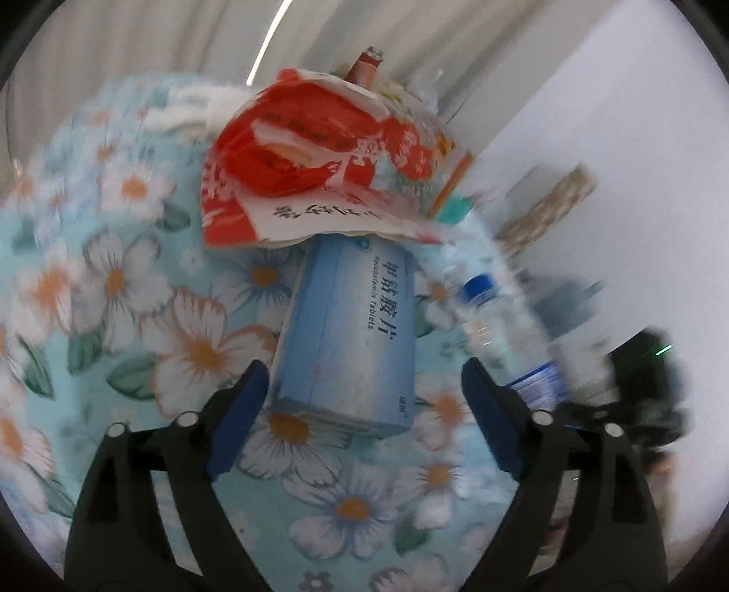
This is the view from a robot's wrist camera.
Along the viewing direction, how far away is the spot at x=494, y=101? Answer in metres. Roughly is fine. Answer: It's roughly 1.02 metres from the lens.
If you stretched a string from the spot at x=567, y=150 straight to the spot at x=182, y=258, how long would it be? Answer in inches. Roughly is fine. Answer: ~76 inches
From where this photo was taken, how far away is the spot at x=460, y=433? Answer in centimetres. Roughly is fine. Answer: Maybe 18 centimetres.
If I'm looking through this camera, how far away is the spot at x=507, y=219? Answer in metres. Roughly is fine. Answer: It's about 1.53 metres away.
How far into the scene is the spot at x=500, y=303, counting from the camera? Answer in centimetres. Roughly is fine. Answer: Approximately 33 centimetres.
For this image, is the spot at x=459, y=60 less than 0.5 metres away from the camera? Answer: Nope
